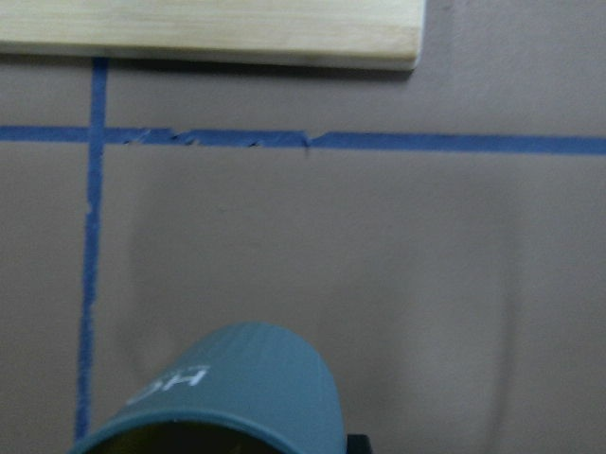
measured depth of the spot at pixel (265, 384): 135 mm
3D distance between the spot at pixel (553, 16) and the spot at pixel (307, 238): 177 mm
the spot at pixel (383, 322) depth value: 239 mm
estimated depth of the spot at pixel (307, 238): 245 mm
